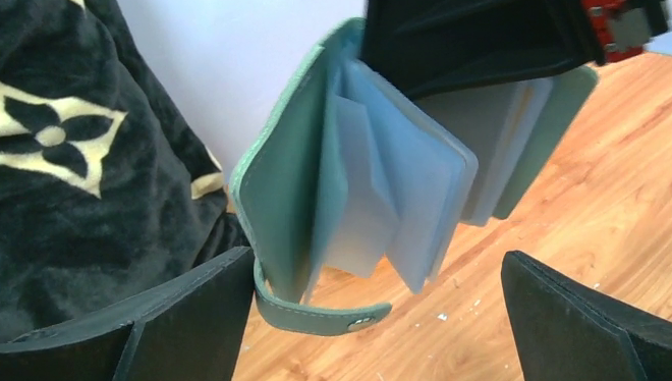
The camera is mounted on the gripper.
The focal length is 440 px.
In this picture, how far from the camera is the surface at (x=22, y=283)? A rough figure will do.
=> 17 in
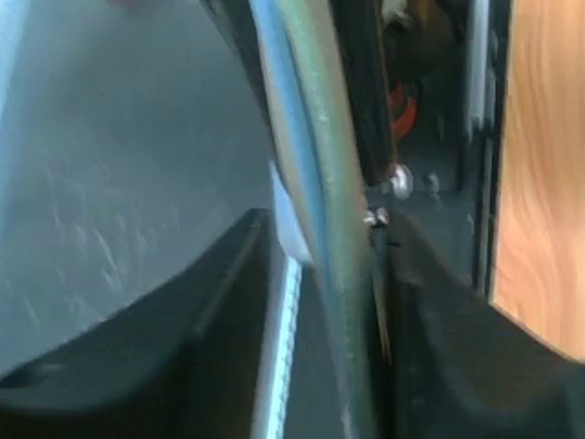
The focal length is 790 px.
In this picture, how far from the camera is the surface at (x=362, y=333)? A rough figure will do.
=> 5 in
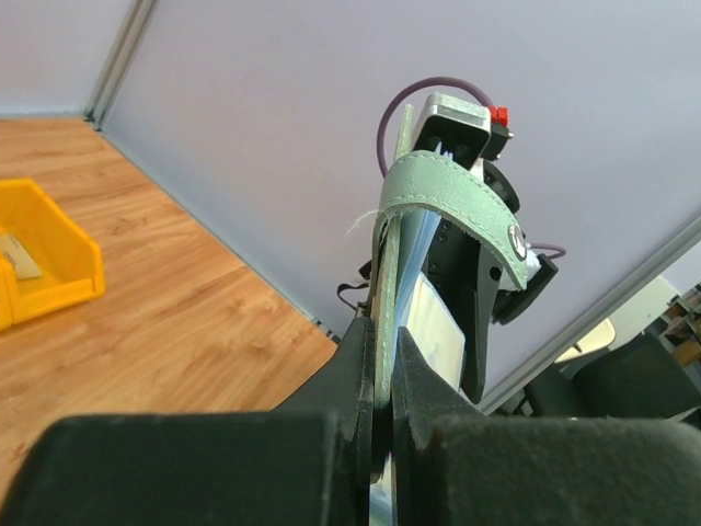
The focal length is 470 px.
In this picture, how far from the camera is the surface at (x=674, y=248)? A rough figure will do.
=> 29 in
